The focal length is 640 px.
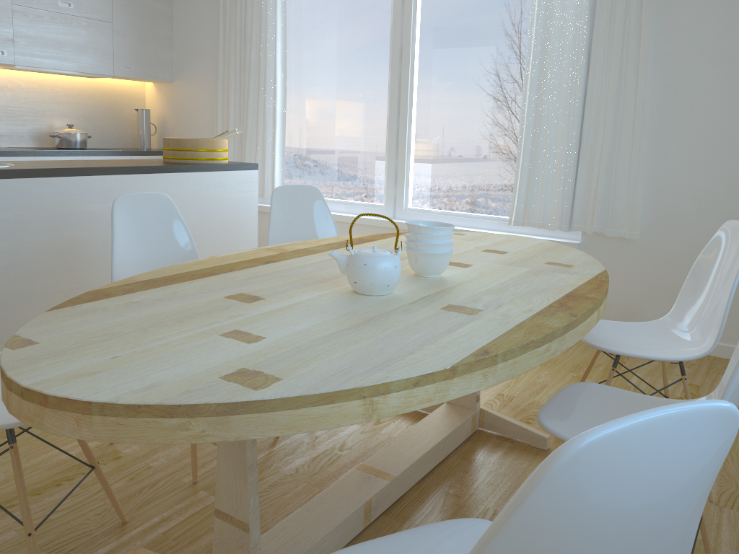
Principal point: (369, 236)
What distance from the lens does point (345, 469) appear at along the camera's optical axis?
220 centimetres

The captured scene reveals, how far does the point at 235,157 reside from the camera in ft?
17.3

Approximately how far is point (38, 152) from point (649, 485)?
4828mm

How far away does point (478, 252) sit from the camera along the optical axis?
2.37 meters

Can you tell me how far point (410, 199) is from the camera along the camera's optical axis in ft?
15.1

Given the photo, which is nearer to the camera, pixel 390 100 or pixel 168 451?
pixel 168 451

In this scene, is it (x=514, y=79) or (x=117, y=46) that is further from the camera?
(x=117, y=46)

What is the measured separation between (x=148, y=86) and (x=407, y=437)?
4743 mm

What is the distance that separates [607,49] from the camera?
360 cm

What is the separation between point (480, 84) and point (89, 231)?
8.46 ft

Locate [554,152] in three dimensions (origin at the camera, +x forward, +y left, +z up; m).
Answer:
(3.81, -1.10, 0.50)

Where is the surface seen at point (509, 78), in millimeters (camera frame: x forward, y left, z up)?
(4106, -898, 1014)

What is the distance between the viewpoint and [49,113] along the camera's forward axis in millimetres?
5200

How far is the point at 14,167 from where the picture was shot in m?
2.75

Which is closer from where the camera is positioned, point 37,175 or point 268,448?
point 268,448

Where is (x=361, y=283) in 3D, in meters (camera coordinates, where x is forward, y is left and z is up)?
(1.65, 0.02, -0.12)

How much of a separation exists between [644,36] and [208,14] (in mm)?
3517

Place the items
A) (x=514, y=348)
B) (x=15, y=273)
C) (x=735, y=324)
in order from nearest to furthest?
(x=514, y=348) < (x=15, y=273) < (x=735, y=324)

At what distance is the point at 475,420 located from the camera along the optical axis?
248 centimetres

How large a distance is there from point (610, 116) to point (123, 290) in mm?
2926

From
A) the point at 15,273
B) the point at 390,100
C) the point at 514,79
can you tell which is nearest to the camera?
the point at 15,273

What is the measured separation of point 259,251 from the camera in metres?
2.23

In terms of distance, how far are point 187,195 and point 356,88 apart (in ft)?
5.95
